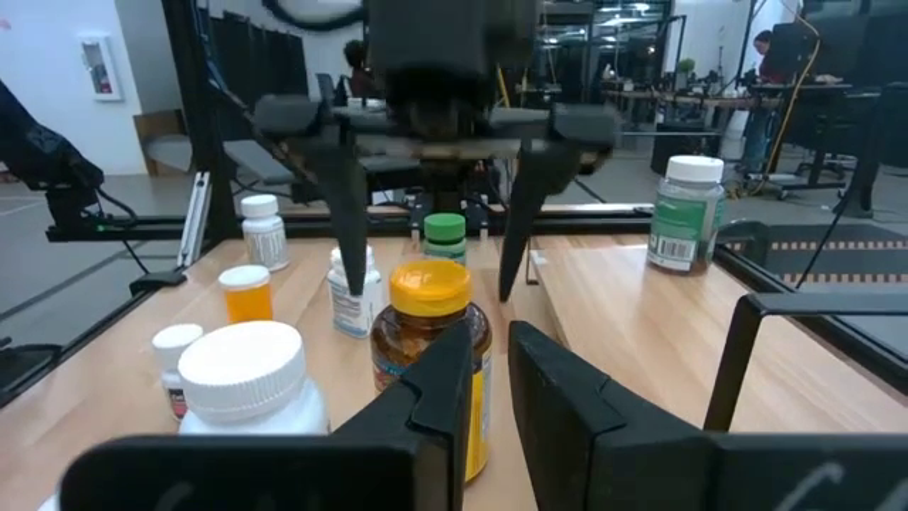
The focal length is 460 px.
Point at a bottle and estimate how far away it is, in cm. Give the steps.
Location: (253, 395)
Endpoints: (182, 377), (309, 377)
Size in the image = 309 - 182 = 127 px
Actual size: about 5.2 cm
Distance = focal length * actual size / size in the image = 460 * 5.2 / 127 = 18.8 cm
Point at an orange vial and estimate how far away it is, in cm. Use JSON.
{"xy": [244, 281], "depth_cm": 42.6}
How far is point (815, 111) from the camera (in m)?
3.50
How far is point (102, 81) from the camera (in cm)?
415.9
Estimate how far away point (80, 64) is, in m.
4.08
